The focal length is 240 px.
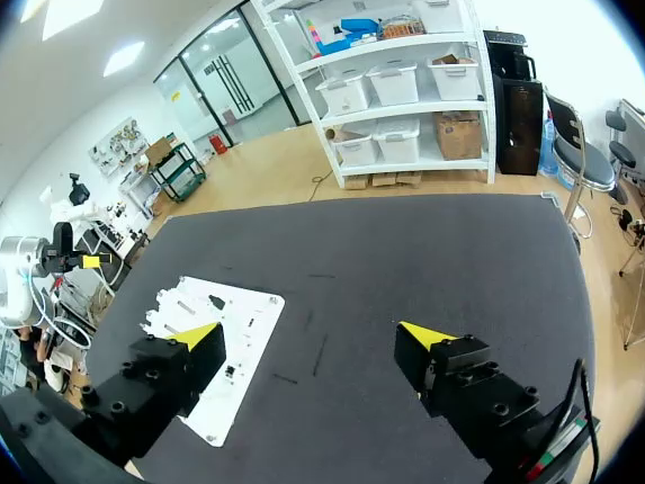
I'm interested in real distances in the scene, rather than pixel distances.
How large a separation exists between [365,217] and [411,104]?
1.054 meters

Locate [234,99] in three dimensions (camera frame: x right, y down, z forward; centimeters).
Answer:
(-127.7, -209.1, 286.9)

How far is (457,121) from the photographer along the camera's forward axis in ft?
3.481

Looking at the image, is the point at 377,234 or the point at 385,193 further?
the point at 385,193

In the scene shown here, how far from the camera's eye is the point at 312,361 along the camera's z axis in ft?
0.910

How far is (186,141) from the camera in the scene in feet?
11.394

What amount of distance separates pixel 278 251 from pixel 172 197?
3.187 m

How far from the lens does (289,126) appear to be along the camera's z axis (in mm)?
3100

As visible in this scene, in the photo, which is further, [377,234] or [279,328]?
[377,234]

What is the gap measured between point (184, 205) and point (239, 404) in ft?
10.242

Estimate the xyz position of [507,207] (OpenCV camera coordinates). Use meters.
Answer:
(0.309, -0.058, 0.308)

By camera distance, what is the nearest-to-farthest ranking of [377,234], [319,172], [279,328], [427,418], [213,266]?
1. [427,418]
2. [279,328]
3. [377,234]
4. [213,266]
5. [319,172]

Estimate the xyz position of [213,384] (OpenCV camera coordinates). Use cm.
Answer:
(-16.3, 21.3, 28.3)

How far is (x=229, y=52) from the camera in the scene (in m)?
2.283

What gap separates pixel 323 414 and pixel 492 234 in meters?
0.338

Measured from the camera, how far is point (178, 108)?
3073mm

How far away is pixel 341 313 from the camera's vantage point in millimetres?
311

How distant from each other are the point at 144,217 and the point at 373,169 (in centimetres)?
346.3

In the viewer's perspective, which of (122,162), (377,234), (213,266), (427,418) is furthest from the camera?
(122,162)

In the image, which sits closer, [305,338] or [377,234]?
[305,338]

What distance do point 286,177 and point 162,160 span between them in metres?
2.016

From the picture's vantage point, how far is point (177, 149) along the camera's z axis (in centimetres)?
269.4

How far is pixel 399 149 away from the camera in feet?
4.359
